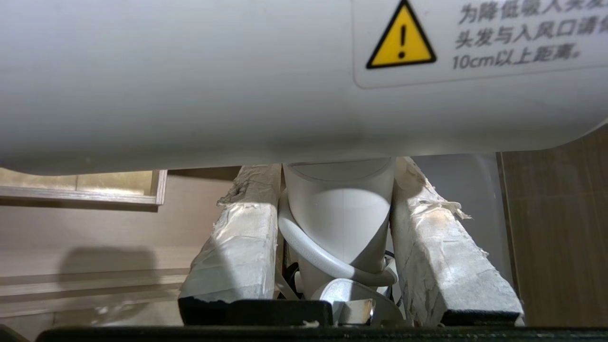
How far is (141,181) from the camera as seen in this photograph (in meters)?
0.78

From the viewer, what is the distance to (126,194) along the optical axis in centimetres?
75.4
